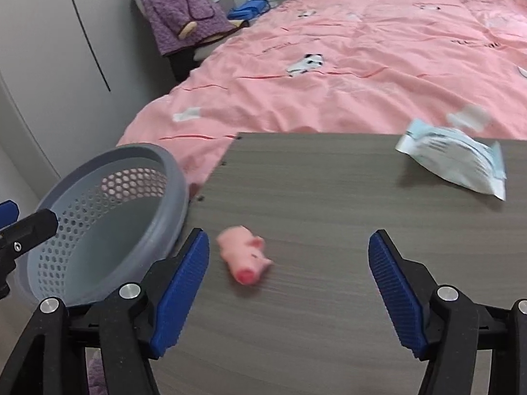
Edge to edge, the pink pig toy spans 1.3 inches.
